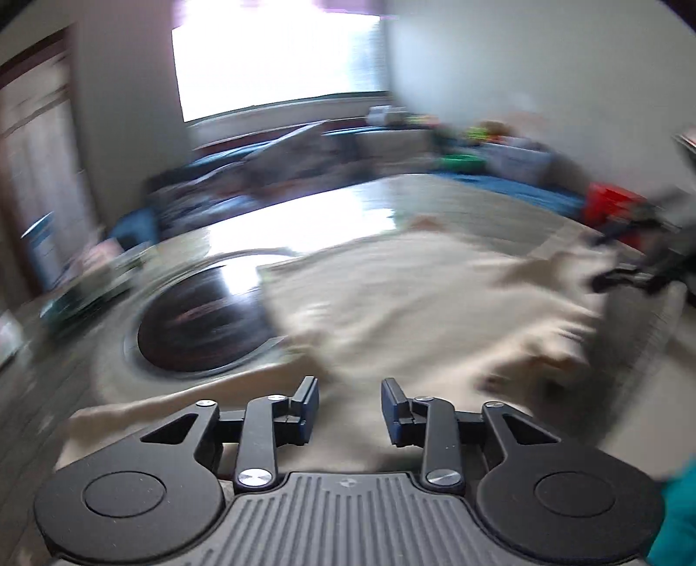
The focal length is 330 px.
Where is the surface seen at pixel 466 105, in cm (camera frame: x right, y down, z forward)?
(95.6, -165.0, 217.0)

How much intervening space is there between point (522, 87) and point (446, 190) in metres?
1.92

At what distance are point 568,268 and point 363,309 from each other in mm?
259

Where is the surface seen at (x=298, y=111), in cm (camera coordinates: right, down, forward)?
(-45.7, -174.2, 249.7)

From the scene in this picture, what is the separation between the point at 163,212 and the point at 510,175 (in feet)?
7.25

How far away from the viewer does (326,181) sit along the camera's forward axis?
200.0cm

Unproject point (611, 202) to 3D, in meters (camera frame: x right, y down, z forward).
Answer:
(1.400, -0.555, 1.245)

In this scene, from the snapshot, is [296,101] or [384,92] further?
[384,92]

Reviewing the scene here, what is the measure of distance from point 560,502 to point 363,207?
581mm

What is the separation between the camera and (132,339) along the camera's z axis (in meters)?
0.32

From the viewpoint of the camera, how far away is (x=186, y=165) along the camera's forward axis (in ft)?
5.80

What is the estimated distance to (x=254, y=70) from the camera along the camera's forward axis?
223.0 cm

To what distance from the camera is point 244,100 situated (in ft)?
7.68

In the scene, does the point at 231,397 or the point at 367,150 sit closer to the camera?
the point at 231,397

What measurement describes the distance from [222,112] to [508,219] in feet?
8.92

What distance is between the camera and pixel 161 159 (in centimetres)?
168.0

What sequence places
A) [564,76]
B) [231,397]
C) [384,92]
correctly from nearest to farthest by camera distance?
1. [231,397]
2. [564,76]
3. [384,92]

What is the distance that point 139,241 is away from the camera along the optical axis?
3.858 ft

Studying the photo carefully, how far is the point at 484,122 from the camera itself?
2014 mm

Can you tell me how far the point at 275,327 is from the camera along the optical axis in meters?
0.31

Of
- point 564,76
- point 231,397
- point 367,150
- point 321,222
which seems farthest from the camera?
point 367,150

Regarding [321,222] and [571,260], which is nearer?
[571,260]

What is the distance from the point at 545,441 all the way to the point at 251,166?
2.10 m
